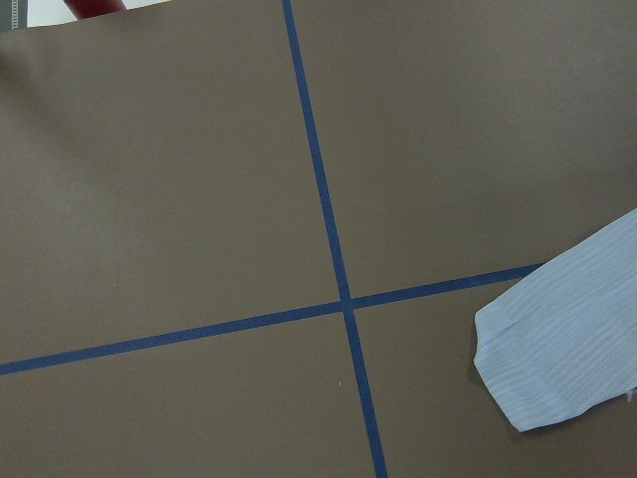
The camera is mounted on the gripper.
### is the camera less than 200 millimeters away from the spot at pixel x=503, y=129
No.

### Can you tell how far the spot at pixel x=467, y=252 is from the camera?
About 434 millimeters from the camera.

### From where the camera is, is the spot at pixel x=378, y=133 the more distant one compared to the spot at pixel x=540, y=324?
Yes.

